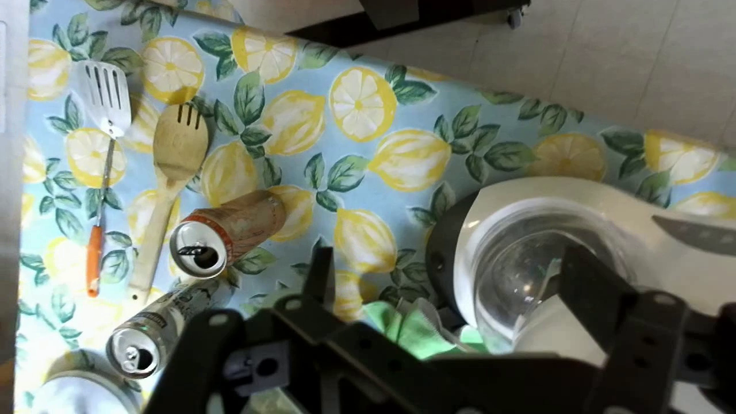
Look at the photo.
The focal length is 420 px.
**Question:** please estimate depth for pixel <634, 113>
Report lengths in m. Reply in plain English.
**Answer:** Pixel <634, 113> is at a depth of 1.156m.

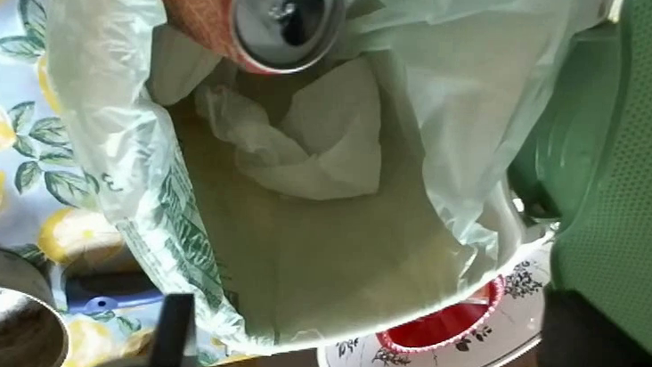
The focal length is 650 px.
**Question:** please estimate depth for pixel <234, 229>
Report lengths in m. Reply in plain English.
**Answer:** Pixel <234, 229> is at a depth of 0.443m.

